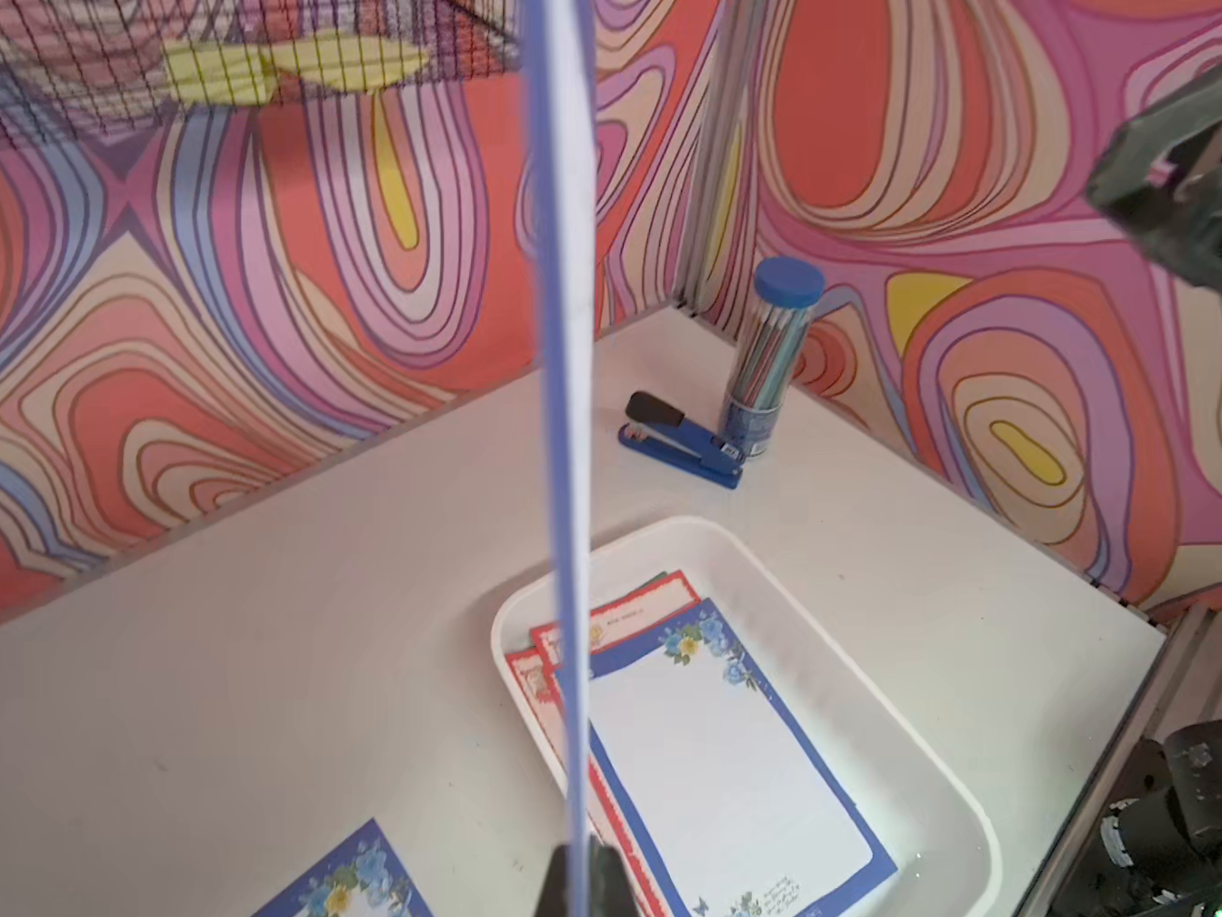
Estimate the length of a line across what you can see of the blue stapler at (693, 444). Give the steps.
Physical size: about 14.5 cm
Endpoints: (626, 415), (742, 466)
Size in the image = sqrt((742 - 626)^2 + (466 - 415)^2) = 127 px
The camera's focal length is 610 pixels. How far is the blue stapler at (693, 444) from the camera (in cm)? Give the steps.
Distance = focal length * physical size / size in the image = 610 * 14.5 / 127 = 69.6 cm
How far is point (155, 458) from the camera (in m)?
0.597
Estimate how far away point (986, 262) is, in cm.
65.6
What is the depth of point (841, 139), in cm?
72.3
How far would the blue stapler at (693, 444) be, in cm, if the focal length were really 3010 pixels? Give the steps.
Distance = focal length * physical size / size in the image = 3010 * 14.5 / 127 = 343.7 cm
